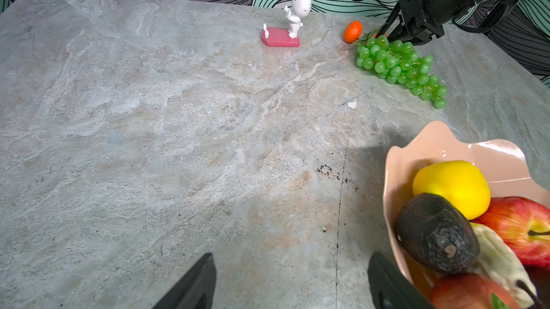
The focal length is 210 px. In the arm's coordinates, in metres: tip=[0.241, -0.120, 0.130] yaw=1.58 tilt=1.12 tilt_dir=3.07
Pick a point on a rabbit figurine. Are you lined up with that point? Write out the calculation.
Rabbit figurine: pixel (296, 12)
Where the gripper would land if lowered vertically: (267, 287)
Gap right in the picture: about 0.024 m
Gap up in the picture: about 0.390 m
Picture right, in the arm's axes = (cos(yaw), sin(yaw)) = (cos(1.58), sin(1.58)) = (-0.009, 1.000)
Picture up, in the arm's axes = (-sin(yaw), cos(yaw)) = (-1.000, -0.009)
Move = gap right * picture right + gap up * picture up = 0.024 * (-0.009, 1.000) + 0.390 * (-1.000, -0.009) = (-0.390, 0.020) m
New position = tip + move = (0.241, -0.120) + (-0.390, 0.020) = (-0.149, -0.100) m
Length of the move = sqrt((-0.390)^2 + 0.020^2) = 0.391 m
Lined up (within 0.02 m)? 0.391 >= 0.02, so no
